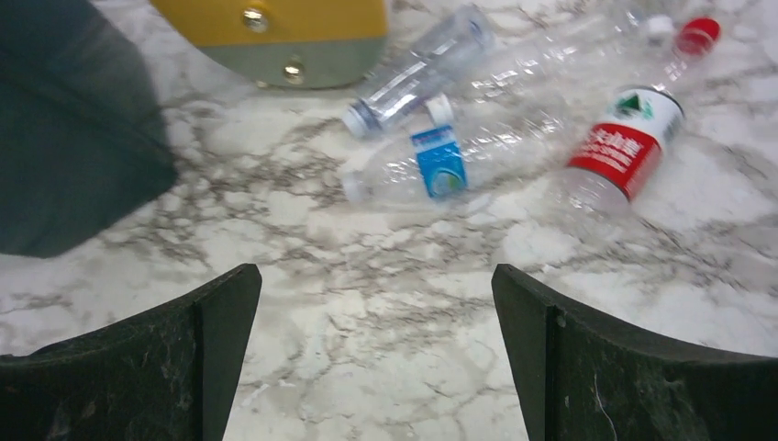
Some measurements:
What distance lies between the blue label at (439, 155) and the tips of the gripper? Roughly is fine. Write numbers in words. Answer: Two hundred twenty-seven millimetres.
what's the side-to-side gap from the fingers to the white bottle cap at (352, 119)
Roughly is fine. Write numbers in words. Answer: Left: thirty-one millimetres.
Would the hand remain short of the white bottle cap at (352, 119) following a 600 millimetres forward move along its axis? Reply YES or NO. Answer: NO.
